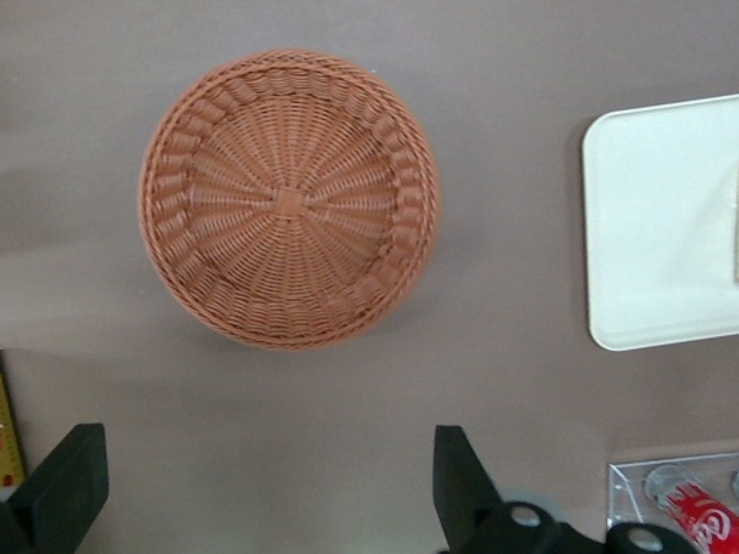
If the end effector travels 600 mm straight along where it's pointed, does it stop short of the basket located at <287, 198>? No.
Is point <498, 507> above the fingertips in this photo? No.
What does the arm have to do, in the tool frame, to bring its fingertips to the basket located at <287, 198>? Left by 16 mm, up by 41 mm, forward by 433 mm.
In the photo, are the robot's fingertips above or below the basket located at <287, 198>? Below.
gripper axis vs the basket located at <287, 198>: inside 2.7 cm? No.
